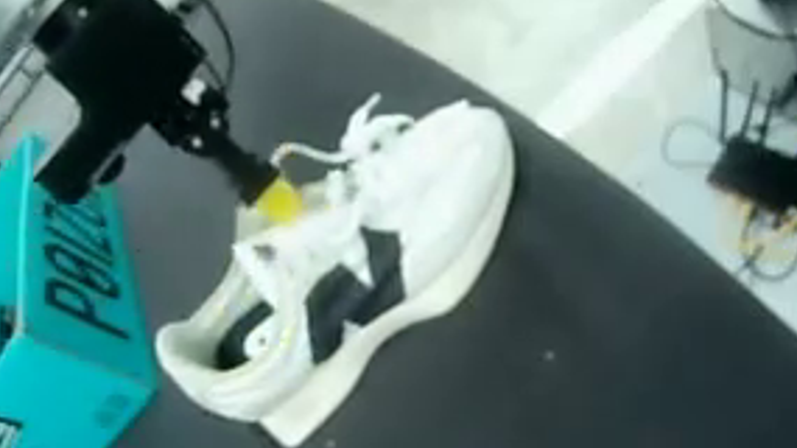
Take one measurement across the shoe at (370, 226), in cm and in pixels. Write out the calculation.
Physical span: about 26.1 cm
Edge pixels: (244, 418), (450, 105)
Span in the image = sqrt((450 - 244)^2 + (418 - 105)^2) = 375 px
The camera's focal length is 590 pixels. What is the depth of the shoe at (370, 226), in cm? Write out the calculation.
Distance = focal length * physical span / span in the image = 590 * 26.1 / 375 = 41.1 cm
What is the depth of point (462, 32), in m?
1.745
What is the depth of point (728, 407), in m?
0.289
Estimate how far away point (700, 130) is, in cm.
108.3
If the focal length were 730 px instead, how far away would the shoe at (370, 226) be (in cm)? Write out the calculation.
Distance = focal length * physical span / span in the image = 730 * 26.1 / 375 = 50.8 cm
